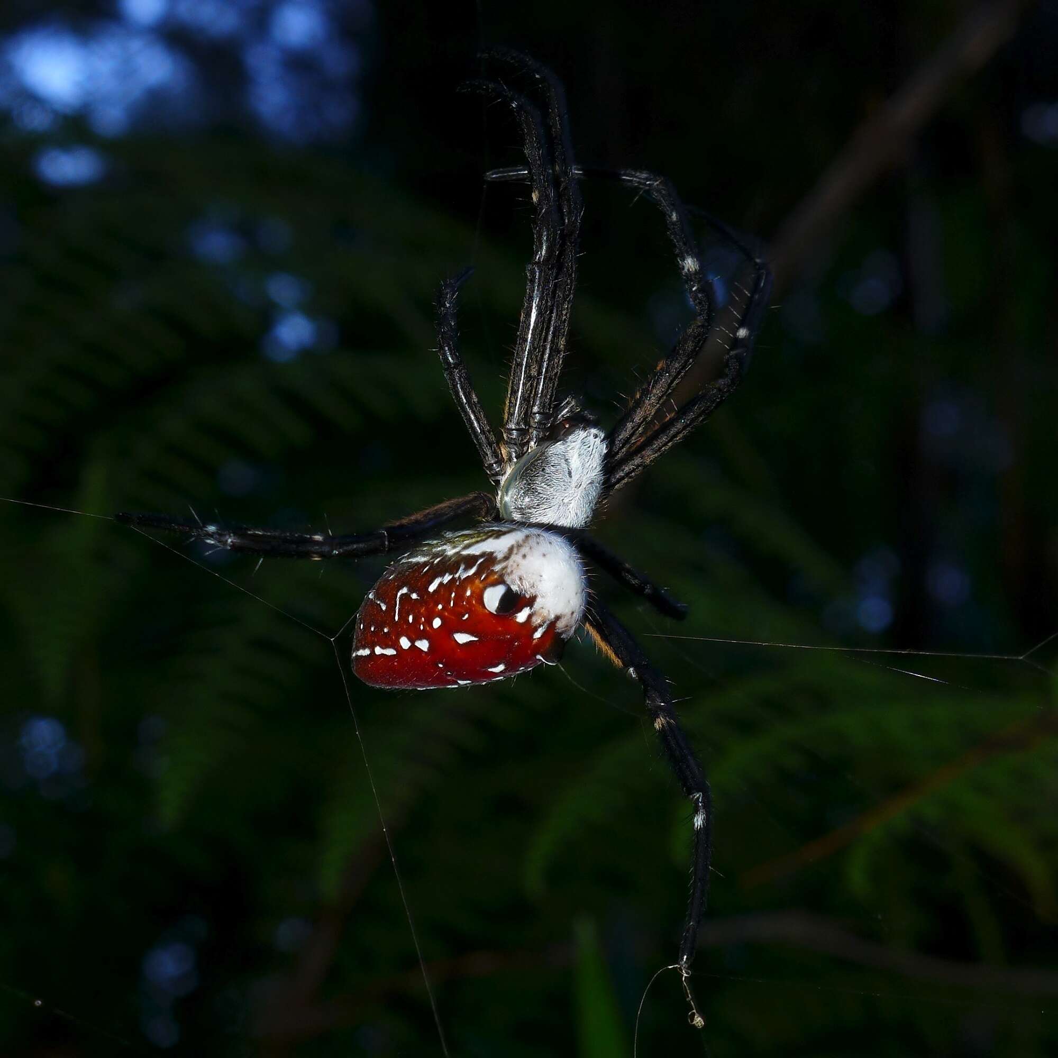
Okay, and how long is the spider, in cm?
around 5.5 cm

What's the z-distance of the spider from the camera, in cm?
around 7.9 cm

